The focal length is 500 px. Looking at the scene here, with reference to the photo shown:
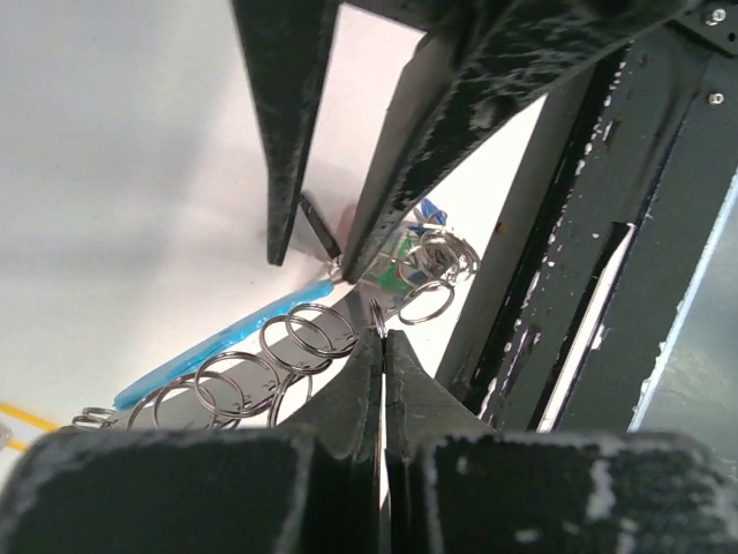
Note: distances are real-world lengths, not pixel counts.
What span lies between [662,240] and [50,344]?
0.409 m

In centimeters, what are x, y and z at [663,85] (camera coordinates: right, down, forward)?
(20.5, -13.3, 33.5)

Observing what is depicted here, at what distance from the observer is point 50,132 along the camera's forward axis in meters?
0.285

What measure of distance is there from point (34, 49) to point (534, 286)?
0.332 metres

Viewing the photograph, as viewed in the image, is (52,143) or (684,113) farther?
(684,113)

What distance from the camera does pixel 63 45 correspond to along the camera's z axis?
0.920 feet

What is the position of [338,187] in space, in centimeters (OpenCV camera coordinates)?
(-1.9, -5.6, 31.4)

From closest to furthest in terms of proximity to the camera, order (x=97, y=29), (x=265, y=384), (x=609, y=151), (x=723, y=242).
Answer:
1. (x=265, y=384)
2. (x=97, y=29)
3. (x=609, y=151)
4. (x=723, y=242)

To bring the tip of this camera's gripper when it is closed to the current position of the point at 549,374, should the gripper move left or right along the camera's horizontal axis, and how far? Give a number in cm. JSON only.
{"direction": "right", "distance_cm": 12.6}

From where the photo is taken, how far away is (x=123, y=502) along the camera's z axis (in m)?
0.031

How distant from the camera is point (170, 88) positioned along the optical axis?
291mm

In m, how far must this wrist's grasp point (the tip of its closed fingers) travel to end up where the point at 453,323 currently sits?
0.197

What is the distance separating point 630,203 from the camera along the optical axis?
13.53 inches

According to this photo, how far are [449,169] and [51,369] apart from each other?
11.29 inches

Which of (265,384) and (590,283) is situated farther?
(590,283)

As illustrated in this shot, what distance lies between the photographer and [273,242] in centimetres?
14.6

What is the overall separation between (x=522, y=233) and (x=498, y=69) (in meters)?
0.271

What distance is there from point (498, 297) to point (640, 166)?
0.444ft

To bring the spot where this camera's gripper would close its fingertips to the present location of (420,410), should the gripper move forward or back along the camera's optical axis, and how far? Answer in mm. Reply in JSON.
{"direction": "back", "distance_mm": 64}

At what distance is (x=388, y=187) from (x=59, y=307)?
0.256 meters

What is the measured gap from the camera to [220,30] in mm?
291

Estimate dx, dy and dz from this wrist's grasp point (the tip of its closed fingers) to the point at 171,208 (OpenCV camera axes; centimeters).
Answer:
(-12.2, -5.9, 15.1)

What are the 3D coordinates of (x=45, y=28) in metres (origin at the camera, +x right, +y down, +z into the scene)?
(-0.176, -0.135, 0.278)

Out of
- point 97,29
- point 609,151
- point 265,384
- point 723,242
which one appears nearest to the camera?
point 265,384

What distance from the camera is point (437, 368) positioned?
1.123ft

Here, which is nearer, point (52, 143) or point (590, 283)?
point (52, 143)

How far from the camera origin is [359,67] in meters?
0.306
